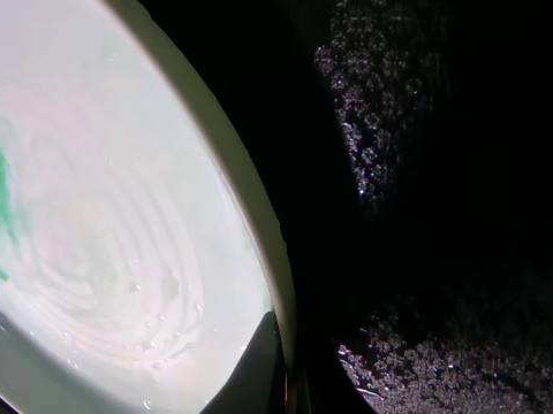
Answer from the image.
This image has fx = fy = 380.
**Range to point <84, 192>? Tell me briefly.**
120 millimetres.

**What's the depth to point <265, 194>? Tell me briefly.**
It's about 88 millimetres away.

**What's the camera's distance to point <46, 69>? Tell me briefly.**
About 105 millimetres from the camera.

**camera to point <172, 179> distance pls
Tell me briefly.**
It's 102 millimetres away.

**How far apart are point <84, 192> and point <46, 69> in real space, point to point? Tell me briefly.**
I get 37 millimetres.

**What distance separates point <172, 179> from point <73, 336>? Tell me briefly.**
About 102 millimetres apart.

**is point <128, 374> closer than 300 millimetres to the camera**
yes

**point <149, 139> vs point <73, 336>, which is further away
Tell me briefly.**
Point <73, 336>, I'd say.

